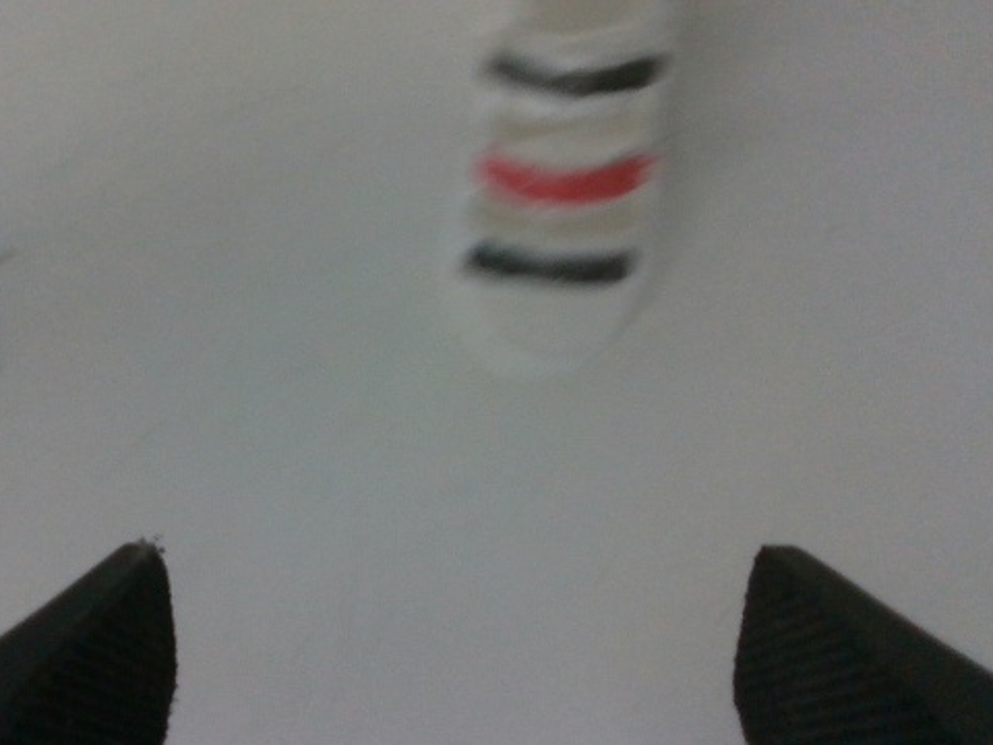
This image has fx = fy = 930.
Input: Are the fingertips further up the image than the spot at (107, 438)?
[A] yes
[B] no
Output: B
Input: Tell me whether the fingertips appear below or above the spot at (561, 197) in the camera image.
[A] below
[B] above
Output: A
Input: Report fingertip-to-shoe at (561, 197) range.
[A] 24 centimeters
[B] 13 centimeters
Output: B
